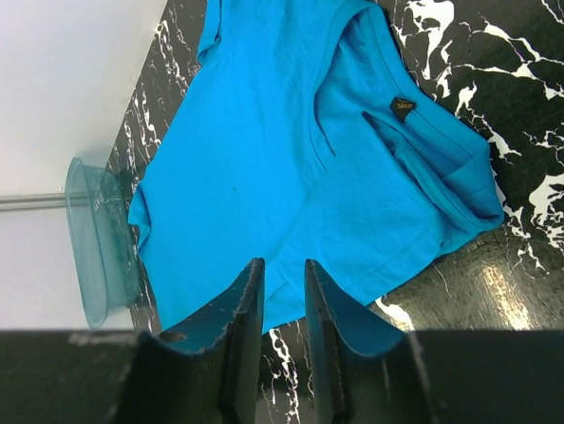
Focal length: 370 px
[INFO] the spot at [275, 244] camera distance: 40.5 cm
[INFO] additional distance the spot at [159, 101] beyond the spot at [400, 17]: 35.2 cm
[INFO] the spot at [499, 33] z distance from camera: 22.1 cm
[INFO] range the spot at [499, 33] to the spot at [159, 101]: 52.9 cm
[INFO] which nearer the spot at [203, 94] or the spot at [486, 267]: The spot at [486, 267]
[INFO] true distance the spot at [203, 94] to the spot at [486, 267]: 39.2 cm
